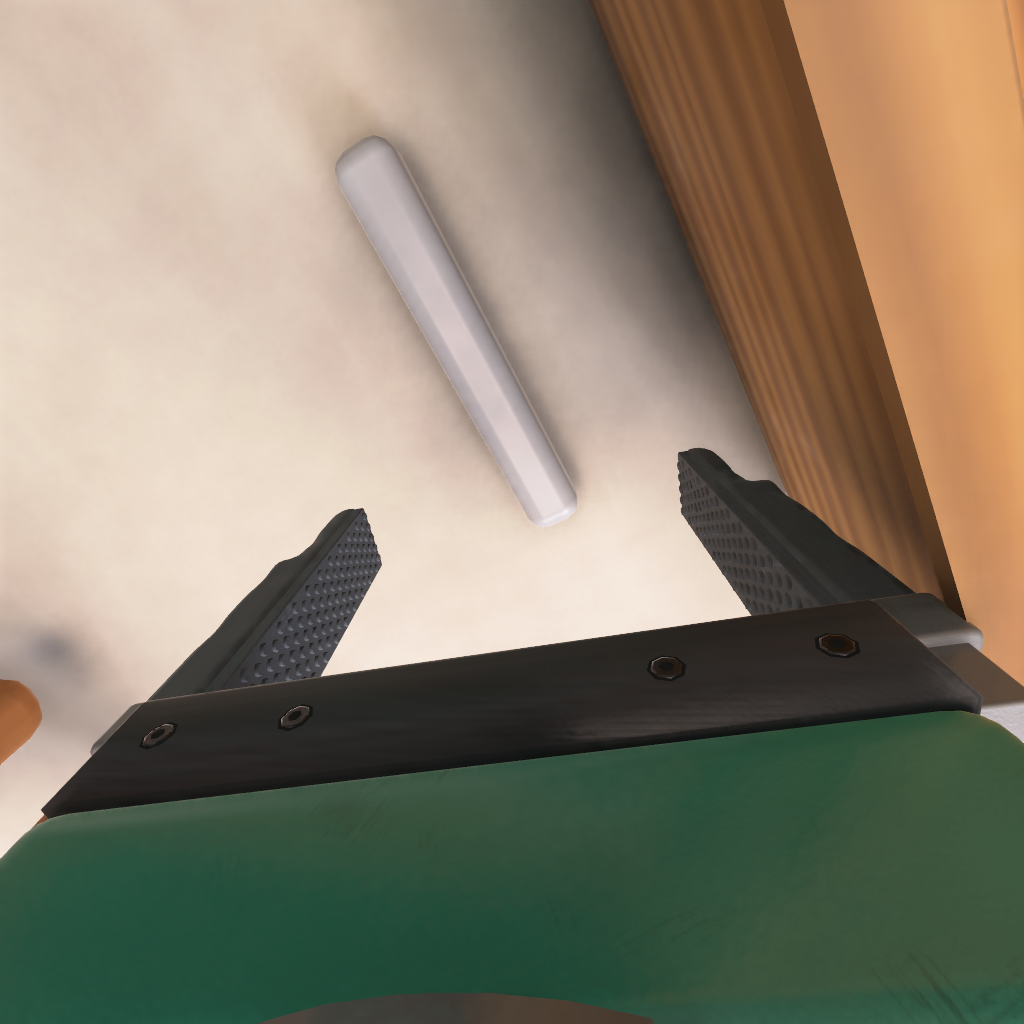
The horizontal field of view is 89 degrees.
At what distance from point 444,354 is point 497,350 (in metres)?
0.03

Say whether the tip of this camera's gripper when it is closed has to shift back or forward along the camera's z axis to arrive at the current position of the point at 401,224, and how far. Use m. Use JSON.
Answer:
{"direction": "forward", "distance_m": 0.042}

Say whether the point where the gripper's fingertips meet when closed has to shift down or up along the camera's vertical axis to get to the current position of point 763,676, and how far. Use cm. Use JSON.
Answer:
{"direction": "down", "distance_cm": 2.0}

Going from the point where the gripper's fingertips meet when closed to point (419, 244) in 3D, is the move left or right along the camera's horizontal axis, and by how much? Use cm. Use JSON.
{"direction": "left", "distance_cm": 4.5}

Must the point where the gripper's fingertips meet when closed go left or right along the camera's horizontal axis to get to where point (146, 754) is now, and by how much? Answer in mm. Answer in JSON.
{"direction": "left", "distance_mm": 53}

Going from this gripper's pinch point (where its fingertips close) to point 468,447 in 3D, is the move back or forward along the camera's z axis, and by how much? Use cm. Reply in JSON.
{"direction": "forward", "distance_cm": 11.0}

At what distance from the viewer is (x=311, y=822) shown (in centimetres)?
5.4

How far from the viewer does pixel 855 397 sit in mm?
116

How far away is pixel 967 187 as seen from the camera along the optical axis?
2.19 inches

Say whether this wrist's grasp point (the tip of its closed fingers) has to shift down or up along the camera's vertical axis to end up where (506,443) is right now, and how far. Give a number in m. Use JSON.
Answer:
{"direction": "up", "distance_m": 0.034}

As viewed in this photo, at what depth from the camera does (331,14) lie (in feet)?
0.73

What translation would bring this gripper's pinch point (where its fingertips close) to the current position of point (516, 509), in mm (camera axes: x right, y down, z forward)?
(-1, -1, 124)

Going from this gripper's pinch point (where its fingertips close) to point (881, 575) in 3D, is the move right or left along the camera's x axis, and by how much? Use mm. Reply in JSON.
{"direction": "right", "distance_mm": 62}

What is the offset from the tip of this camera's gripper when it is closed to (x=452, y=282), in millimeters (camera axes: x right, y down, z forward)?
(-31, -105, 51)

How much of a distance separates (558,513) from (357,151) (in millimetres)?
187

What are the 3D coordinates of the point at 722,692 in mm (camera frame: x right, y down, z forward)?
(25, 21, 61)

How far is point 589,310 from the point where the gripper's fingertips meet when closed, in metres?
0.14

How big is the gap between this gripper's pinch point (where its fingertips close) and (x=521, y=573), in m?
0.15

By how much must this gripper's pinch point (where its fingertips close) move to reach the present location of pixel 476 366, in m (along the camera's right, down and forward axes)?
(-0.021, -0.070, 0.064)

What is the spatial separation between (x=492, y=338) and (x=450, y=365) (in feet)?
0.08
